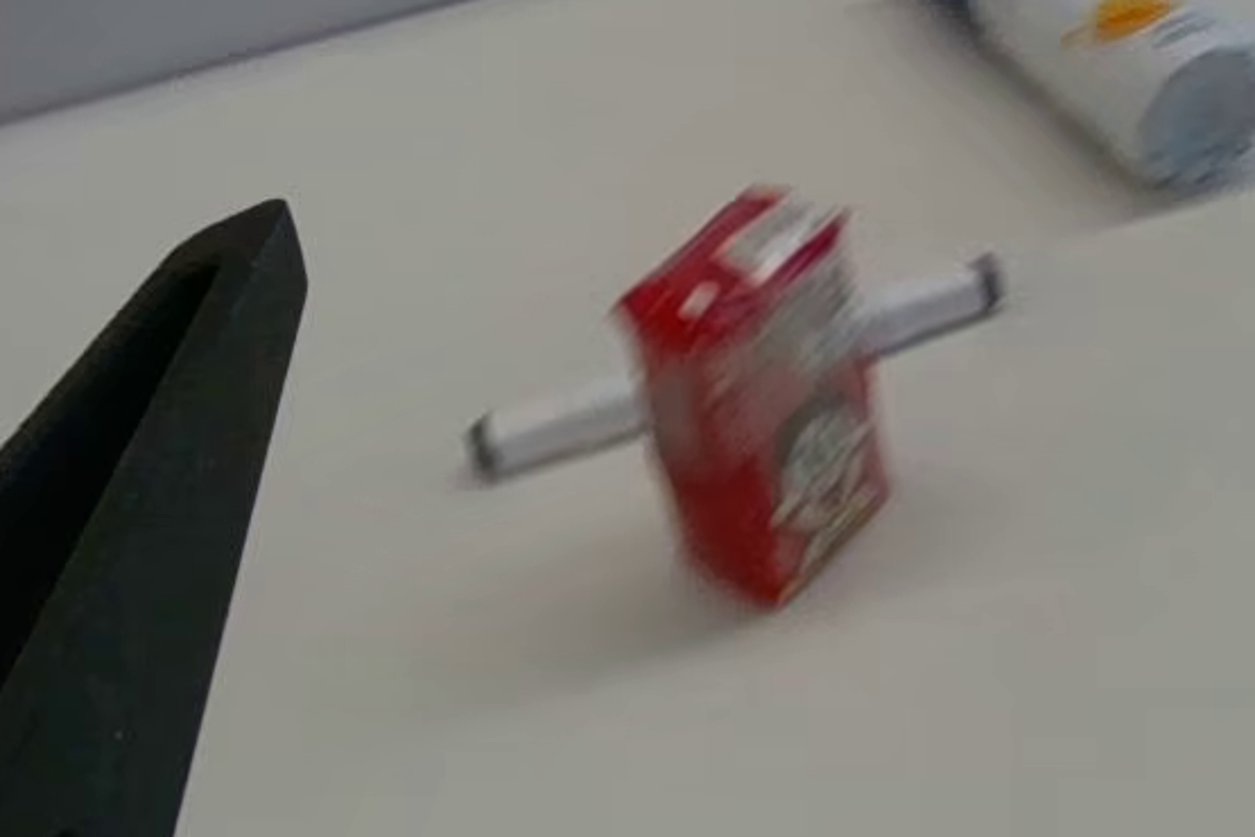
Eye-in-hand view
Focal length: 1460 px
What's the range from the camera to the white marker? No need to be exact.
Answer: Roughly 0.39 m.
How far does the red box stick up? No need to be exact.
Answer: It's 0.09 m tall.
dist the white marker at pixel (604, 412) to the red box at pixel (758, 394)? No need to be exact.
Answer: Roughly 0.09 m.
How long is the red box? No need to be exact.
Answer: Approximately 0.09 m.
